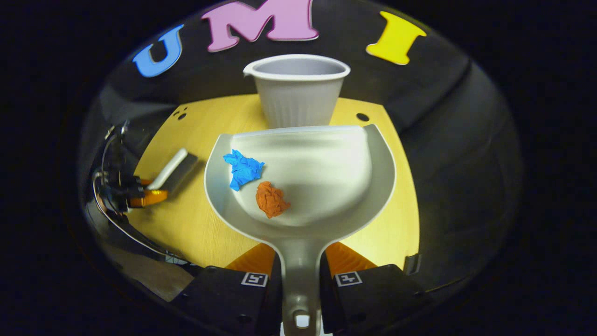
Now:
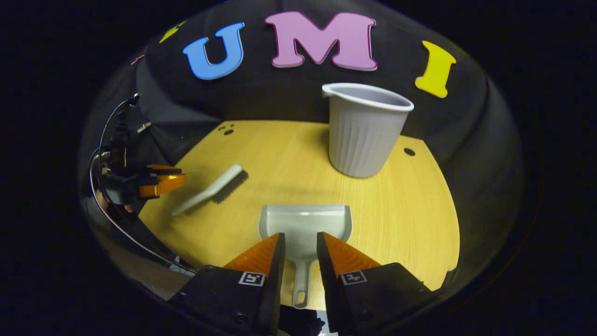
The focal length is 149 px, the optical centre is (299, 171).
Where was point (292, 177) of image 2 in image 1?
hidden
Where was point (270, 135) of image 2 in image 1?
[217, 114]
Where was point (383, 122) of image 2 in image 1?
[314, 94]
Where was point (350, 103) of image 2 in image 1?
[271, 79]
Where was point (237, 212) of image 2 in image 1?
[194, 196]
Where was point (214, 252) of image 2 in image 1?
[185, 235]
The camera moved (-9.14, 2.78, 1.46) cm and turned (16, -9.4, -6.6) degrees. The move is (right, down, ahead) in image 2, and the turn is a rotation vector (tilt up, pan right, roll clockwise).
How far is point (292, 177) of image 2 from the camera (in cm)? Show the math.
Same point in image 1: hidden, so can't triangulate
Estimated depth ≈ 39.0 cm
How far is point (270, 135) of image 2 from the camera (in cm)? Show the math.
Same point in image 1: (217, 114)
Lens distortion: too large to triangulate
Estimated depth ≈ 55.5 cm
